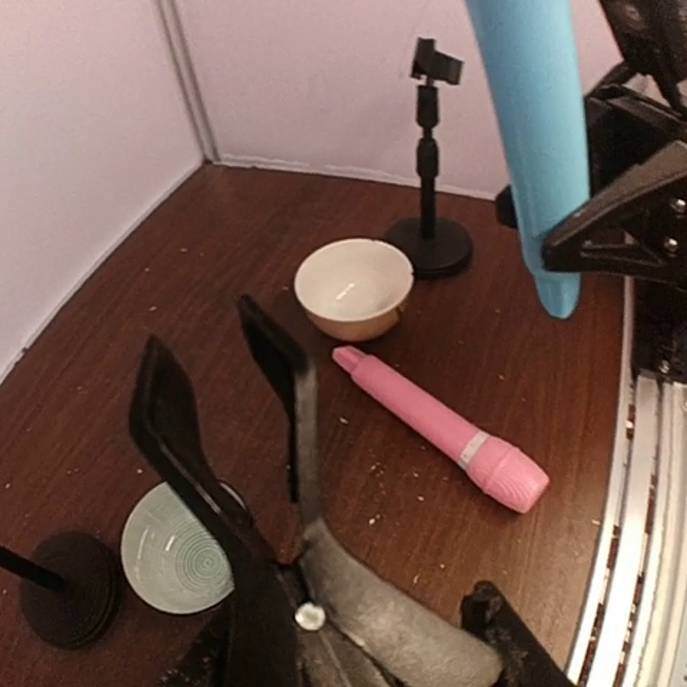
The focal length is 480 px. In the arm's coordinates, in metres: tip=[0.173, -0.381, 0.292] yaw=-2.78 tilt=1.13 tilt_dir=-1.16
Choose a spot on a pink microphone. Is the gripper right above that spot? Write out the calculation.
Pink microphone: pixel (497, 465)
Going straight down, the gripper lands at: (363, 608)
Error right in the image ≈ 0.080 m
Error up in the image ≈ 0.148 m
Image right, in the arm's axes = (cos(yaw), sin(yaw)) = (cos(-2.78), sin(-2.78)) = (-0.935, -0.354)
Image up, in the arm's axes = (-sin(yaw), cos(yaw)) = (0.354, -0.935)
Move = error right × image right + error up × image up = 0.080 × (-0.935, -0.354) + 0.148 × (0.354, -0.935) = (-0.022, -0.167) m
Goal = tip + move = (0.173, -0.381) + (-0.022, -0.167) = (0.151, -0.548) m
Distance to move = √((-0.022)² + (-0.167)²) = 0.168 m
Lined up (within 0.02 m)? 0.168 ≥ 0.02, so no
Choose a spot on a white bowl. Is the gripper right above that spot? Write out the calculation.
White bowl: pixel (354, 285)
Going straight down, the gripper lands at: (363, 608)
Error right in the image ≈ -0.034 m
Error up in the image ≈ 0.371 m
Image right, in the arm's axes = (cos(yaw), sin(yaw)) = (cos(-2.78), sin(-2.78)) = (-0.935, -0.354)
Image up, in the arm's axes = (-sin(yaw), cos(yaw)) = (0.354, -0.935)
Move = error right × image right + error up × image up = -0.034 × (-0.935, -0.354) + 0.371 × (0.354, -0.935) = (0.163, -0.335) m
Goal = tip + move = (0.173, -0.381) + (0.163, -0.335) = (0.336, -0.716) m
Distance to move = √(0.163² + (-0.335)²) = 0.373 m
Lined up (within 0.02 m)? 0.373 ≥ 0.02, so no
